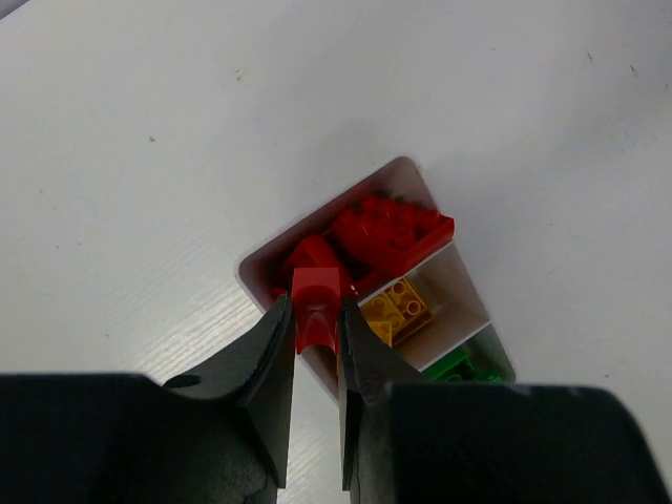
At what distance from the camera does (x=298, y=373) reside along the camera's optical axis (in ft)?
1.008

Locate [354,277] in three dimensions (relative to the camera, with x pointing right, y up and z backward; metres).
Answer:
(0.011, -0.012, -0.218)

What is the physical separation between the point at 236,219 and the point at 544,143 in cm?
24.6

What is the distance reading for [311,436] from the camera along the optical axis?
30.6cm

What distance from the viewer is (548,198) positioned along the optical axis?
1.040 feet

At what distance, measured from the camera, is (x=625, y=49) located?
1.059ft

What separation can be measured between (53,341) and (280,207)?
19.9 centimetres

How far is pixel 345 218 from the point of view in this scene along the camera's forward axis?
0.715ft

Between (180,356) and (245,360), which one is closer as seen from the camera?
(245,360)

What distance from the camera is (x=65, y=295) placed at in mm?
307

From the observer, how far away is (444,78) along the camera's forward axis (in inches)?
12.57

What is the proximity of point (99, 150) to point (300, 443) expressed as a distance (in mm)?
270

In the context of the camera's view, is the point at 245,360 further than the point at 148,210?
No

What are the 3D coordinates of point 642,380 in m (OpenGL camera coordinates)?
(0.237, -0.097, -0.313)

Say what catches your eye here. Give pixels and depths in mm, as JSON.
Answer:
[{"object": "tray", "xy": [250, 272], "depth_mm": 191}, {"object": "red brick", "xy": [317, 297], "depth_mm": 141}]

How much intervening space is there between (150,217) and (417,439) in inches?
12.50

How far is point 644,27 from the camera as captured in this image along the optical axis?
1.062 ft
